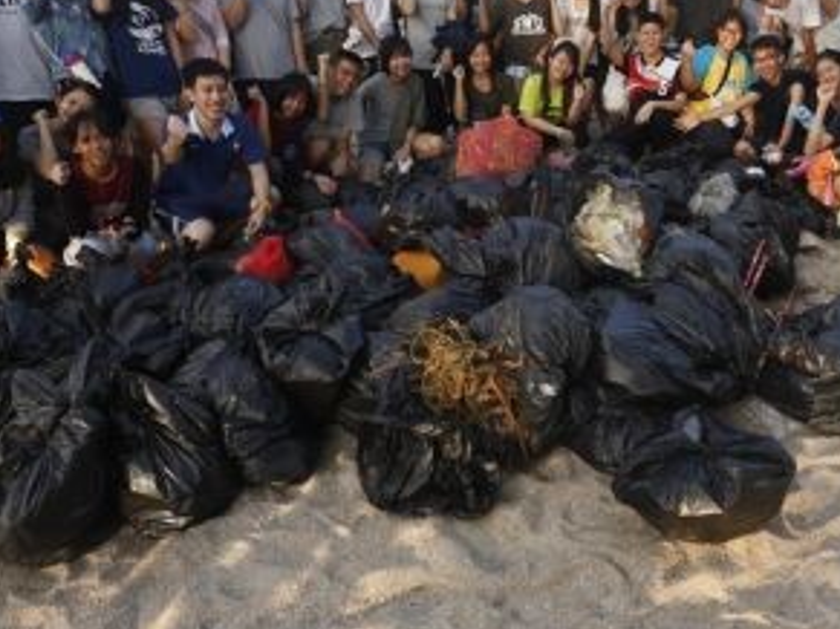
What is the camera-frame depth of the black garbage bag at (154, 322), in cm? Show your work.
Edge pixels: (160, 281), (160, 376)
Physical size parallel to the image plane ≈ 35.9 cm
Size in pixels = 376 - 281 = 95 px
Focal length ≈ 930 px
Distance = focal length * physical size / size in pixels = 930 * 35.9 / 95 = 351.4 cm
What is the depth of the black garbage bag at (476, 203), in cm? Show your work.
Edge pixels: (452, 195), (509, 195)
Physical size parallel to the image plane ≈ 29.2 cm
Size in pixels = 509 - 452 = 57 px
Distance = focal length * physical size / size in pixels = 930 * 29.2 / 57 = 476.4 cm
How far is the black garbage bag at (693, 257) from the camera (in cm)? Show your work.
Edge pixels: (647, 257), (740, 265)
Physical size parallel to the image plane ≈ 37.1 cm
Size in pixels = sqrt((740 - 647)^2 + (265 - 257)^2) = 93 px
Distance = focal length * physical size / size in pixels = 930 * 37.1 / 93 = 371.0 cm
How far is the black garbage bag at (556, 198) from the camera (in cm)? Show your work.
Edge pixels: (555, 165), (555, 225)
Physical size parallel to the image plane ≈ 30.6 cm
Size in pixels = 225 - 165 = 60 px
Distance = focal length * physical size / size in pixels = 930 * 30.6 / 60 = 474.3 cm
